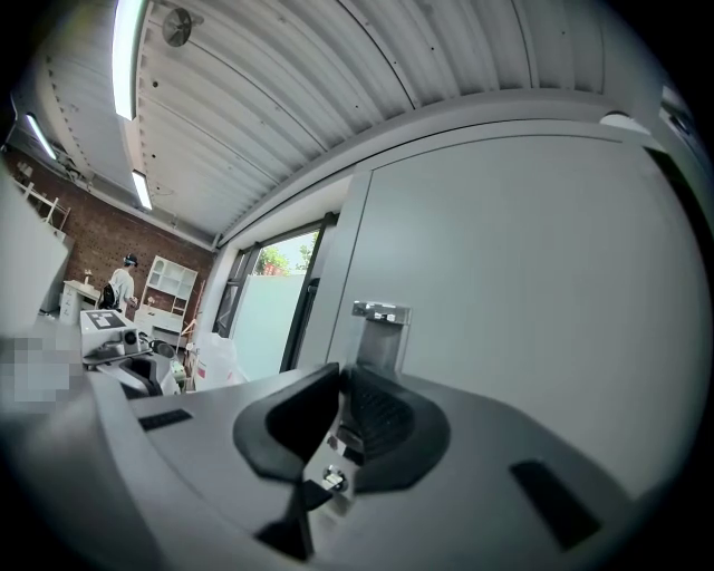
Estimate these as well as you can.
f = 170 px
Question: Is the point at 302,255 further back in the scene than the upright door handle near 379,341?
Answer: yep

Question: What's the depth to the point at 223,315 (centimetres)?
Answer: 264.6 centimetres

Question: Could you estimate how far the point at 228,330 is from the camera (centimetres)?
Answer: 220.9 centimetres

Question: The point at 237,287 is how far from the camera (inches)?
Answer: 103.5 inches

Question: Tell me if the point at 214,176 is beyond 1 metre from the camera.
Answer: yep

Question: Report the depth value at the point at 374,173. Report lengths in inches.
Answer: 6.5 inches

